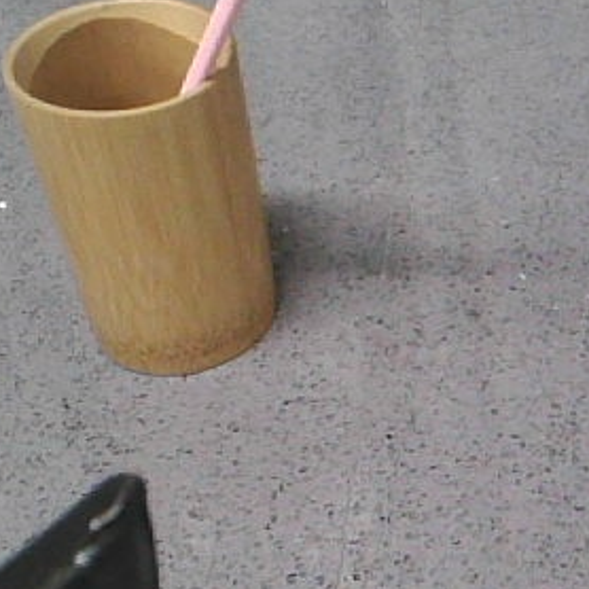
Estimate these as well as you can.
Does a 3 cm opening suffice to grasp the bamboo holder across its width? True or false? False
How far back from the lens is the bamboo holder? 35.1 cm
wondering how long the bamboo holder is 14.7 cm
